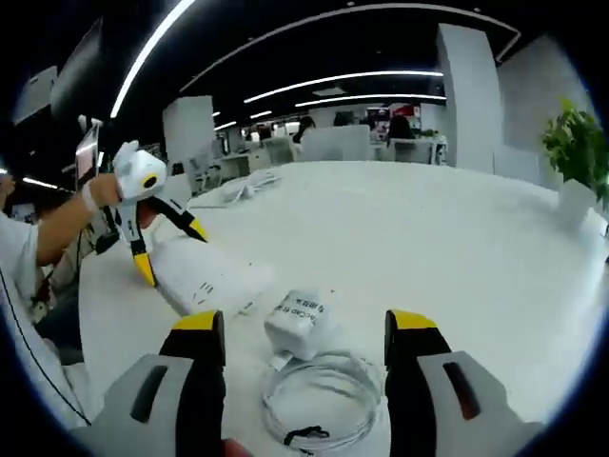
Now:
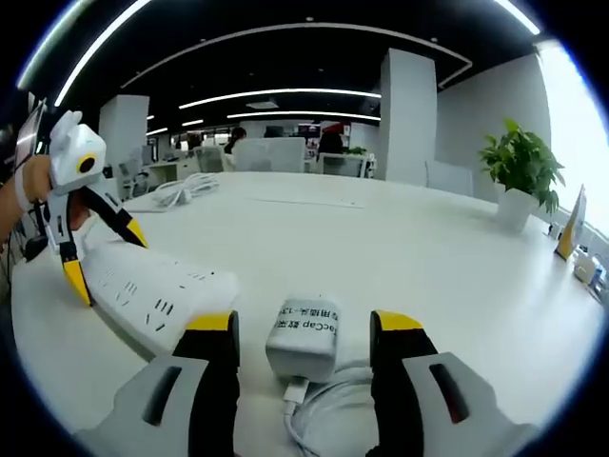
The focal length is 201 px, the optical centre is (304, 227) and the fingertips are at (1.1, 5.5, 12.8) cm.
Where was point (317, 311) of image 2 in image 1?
[307, 302]
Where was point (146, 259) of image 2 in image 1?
[202, 252]
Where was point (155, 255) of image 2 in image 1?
[211, 249]
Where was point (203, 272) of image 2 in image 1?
[244, 263]
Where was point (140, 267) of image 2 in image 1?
[197, 258]
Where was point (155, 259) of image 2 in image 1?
[210, 252]
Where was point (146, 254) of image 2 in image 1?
[204, 248]
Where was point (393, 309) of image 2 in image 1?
[412, 309]
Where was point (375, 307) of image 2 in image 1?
[397, 306]
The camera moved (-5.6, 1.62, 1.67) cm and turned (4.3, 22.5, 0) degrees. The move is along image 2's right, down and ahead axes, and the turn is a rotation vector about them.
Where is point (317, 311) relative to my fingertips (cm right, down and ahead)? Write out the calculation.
Same point in image 1: (307, 302)
Lens distortion: small
Without the rotation = (307, 302) rotated by (-4.3, -22.5, 0) degrees = (223, 327)
Parallax in x = 223 - 317 = -94 px
Pixels from centre = 223 - 304 = -81 px
Depth = (focal length * move right - pixels from centre * move ahead) / parallax = (201 * (-5.6) - (-81) * 1.67) / (-94) = (-1125.6 - (-135.27)) / (-94) = -990.33 / (-94) = 10.5 cm
Right of the camera: about 0.7 cm
Down from the camera: about 4.8 cm
From the fingertips = (right, down, depth) - fingertips = (0.7, 4.8, 10.5) - (1.1, 5.5, 12.8) = (-0.4, -0.7, -2.3) cm
Between the fingers? yes
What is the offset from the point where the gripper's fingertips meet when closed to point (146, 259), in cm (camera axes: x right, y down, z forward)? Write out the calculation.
Same point in image 1: (202, 252)
Lens distortion: too large to triangulate
Estimated depth: about 15.0 cm
Right of the camera: about -15.5 cm
Down from the camera: about 3.1 cm
From the fingertips = (right, down, depth) - fingertips = (-15.5, 3.1, 15.0) - (1.1, 5.5, 12.8) = (-16.6, -2.4, 2.2) cm
Between the fingers? no
